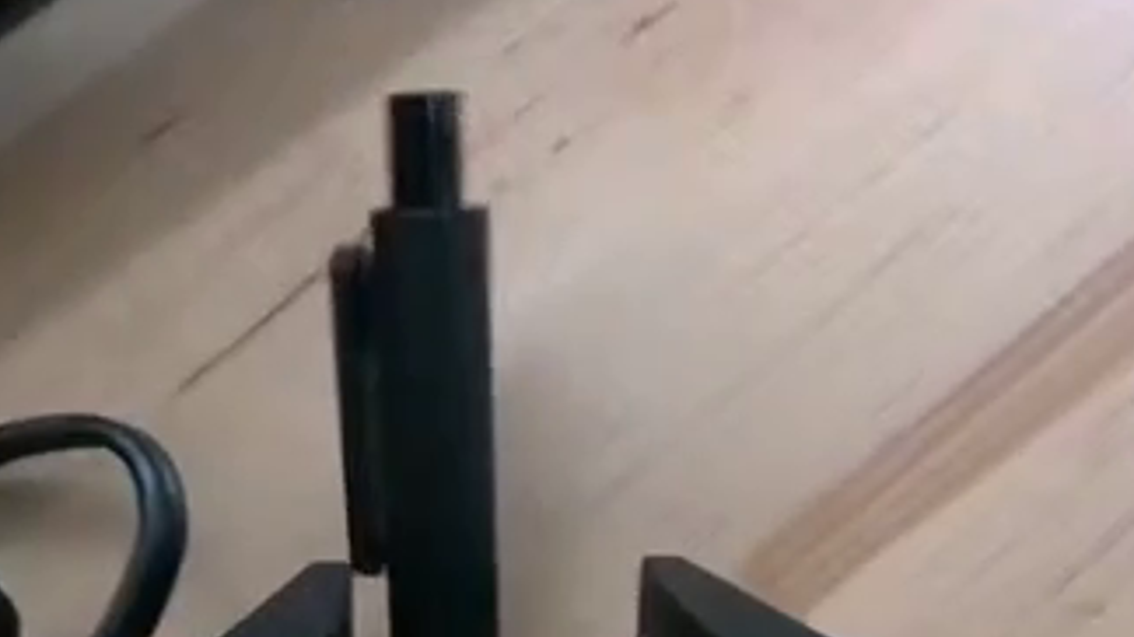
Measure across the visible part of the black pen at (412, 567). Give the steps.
Real size ≈ 1.3 cm
Edge pixels: (358, 569), (495, 565)
Apparent size = √((495 − 358)² + (569 − 565)²) = 137 px
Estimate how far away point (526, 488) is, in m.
0.11
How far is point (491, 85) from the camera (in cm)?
11.0
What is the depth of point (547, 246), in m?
0.11
